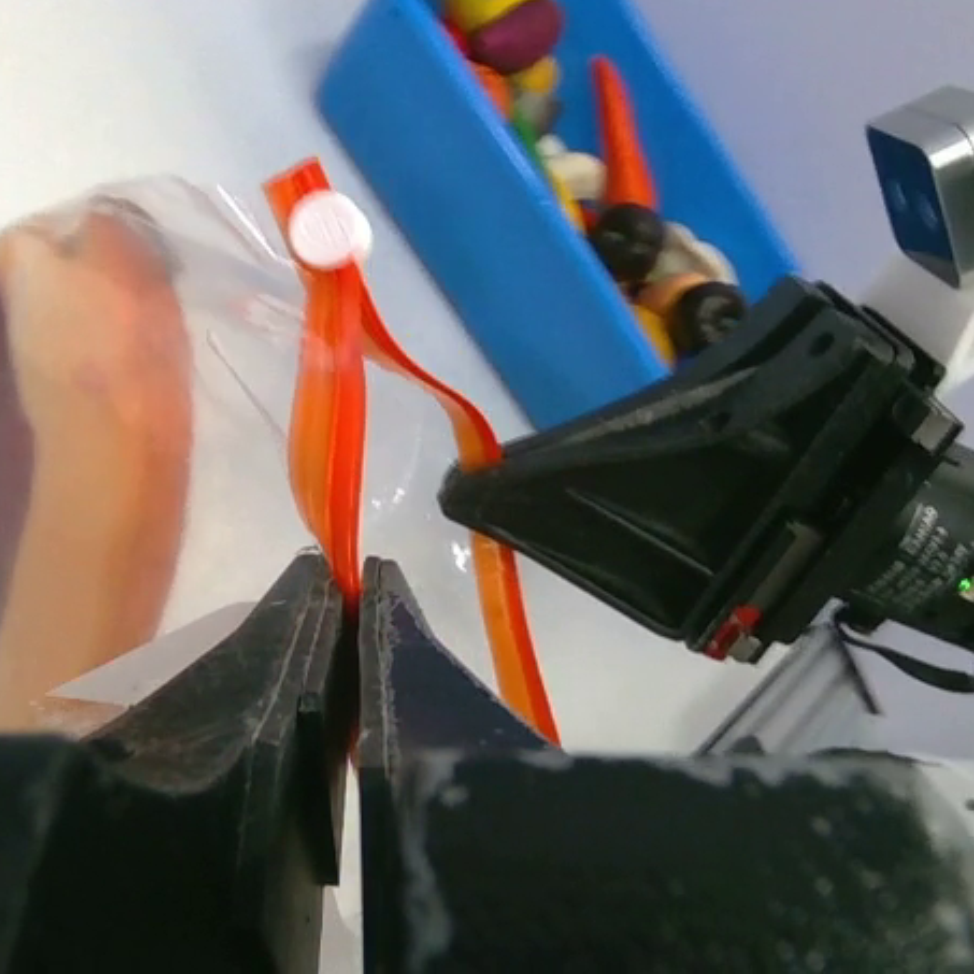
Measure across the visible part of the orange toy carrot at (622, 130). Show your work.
Actual size ≈ 11.1 cm
Opposite edges: (617, 72), (630, 202)
Apparent size = √((630 - 617)² + (202 - 72)²) = 131 px
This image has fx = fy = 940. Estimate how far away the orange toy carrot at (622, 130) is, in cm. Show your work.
Distance = focal length × actual size / apparent size = 940 × 11.1 / 131 = 79.6 cm
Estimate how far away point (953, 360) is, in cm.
24.1
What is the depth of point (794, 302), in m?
0.26
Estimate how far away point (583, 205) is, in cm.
80.8
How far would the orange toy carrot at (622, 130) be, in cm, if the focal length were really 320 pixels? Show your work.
Distance = focal length × actual size / apparent size = 320 × 11.1 / 131 = 27.1 cm
